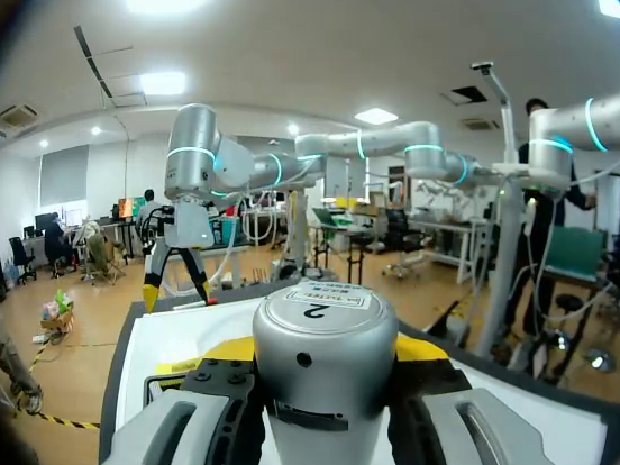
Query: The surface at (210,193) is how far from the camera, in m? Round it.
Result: 0.42 m.
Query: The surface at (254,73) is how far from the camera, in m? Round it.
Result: 2.49 m.
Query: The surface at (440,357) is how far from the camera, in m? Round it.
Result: 0.07 m.
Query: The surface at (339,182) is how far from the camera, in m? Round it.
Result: 5.18 m.
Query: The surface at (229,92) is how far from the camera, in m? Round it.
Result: 2.98 m.
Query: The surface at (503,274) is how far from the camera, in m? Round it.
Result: 0.77 m.
